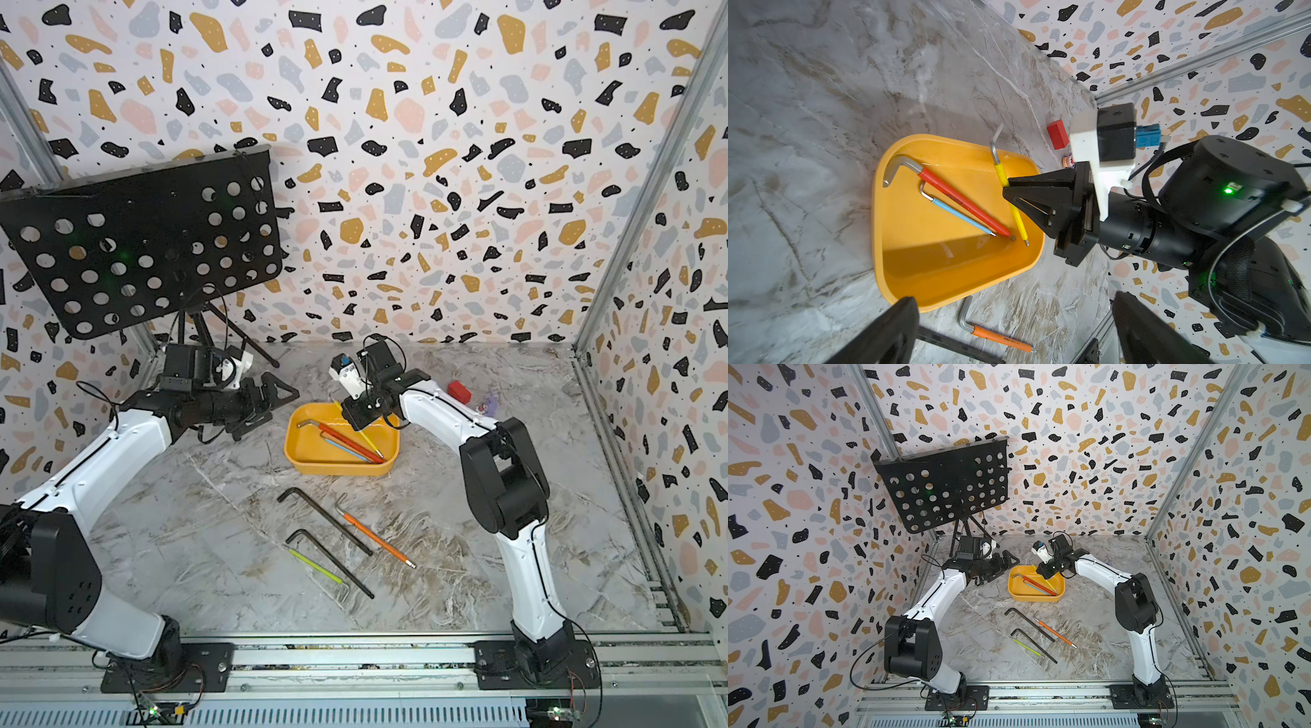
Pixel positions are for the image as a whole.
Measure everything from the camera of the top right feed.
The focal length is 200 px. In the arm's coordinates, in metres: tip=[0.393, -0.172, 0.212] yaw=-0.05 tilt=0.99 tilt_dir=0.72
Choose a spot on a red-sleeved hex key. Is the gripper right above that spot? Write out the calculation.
Red-sleeved hex key: at (965, 202)
Where the gripper would land: (884, 258)
Gap right in the image ≈ 0.089 m
Gap up in the image ≈ 0.063 m
Image right, in the arm's axes = (cos(yaw), sin(yaw)) = (cos(-0.05), sin(-0.05)) = (0.999, -0.050)
Image up, in the arm's axes = (-sin(yaw), cos(yaw)) = (0.050, 0.999)
Move = gap right × image right + gap up × image up = 0.089 × (0.999, -0.050) + 0.063 × (0.050, 0.999) = (0.092, 0.058) m
New position = tip + move = (0.393, -0.172) + (0.092, 0.058) = (0.485, -0.114) m
Distance to move = √(0.092² + 0.058²) = 0.109 m
Lined up (within 0.02 m)? 0.109 ≥ 0.02, so no
